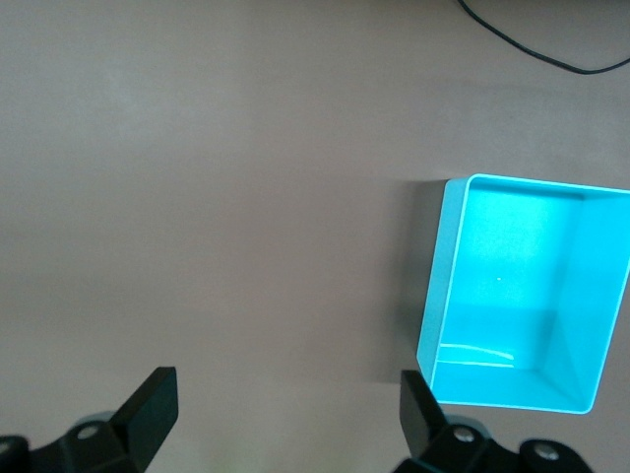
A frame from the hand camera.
1. What's the depth to point (67, 279) in cm? Number only.
58.1
2. Tell me how far into the scene point (39, 187) sits, measured from the camera. Use cm. Number only.
55.2
3. What is the distance between the camera and point (137, 380) in cm? Number only.
61.8
